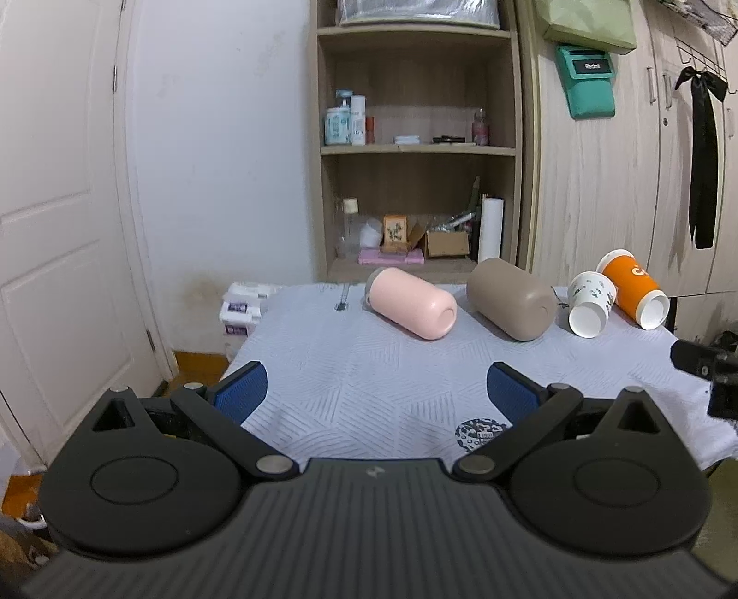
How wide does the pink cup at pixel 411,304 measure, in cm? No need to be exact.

6cm.

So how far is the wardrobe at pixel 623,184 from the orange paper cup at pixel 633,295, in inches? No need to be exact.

17in.

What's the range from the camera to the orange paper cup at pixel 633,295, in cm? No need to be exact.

38cm.

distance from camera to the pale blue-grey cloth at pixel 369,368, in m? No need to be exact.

0.33m.

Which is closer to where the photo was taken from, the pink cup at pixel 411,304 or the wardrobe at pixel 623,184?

The pink cup.

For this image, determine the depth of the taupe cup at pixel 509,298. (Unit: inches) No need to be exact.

14in.

